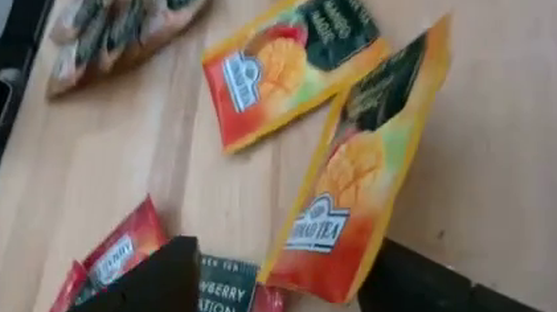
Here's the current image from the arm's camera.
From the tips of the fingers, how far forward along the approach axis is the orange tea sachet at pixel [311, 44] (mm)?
86 mm.

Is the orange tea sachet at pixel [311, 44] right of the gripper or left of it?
Right.

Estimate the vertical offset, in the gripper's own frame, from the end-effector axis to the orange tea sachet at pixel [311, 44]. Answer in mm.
43 mm up.

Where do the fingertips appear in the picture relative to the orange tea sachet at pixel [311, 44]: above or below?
Below.

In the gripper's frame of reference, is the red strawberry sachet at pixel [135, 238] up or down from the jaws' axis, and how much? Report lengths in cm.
3.4 cm down.

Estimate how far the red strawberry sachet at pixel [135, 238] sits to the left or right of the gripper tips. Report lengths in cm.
5.3 cm left.

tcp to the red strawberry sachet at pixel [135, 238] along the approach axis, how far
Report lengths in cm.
6.5 cm.

